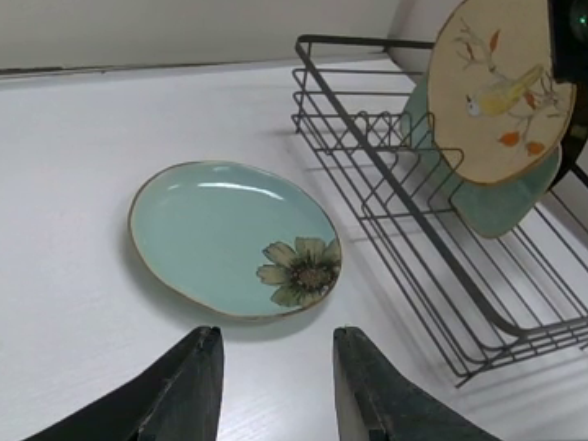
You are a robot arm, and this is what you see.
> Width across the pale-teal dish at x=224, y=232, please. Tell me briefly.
It measures about 195 mm.
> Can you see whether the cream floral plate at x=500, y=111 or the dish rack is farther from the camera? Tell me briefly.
The dish rack is farther.
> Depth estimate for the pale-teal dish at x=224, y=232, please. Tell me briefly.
Roughly 596 mm from the viewpoint.
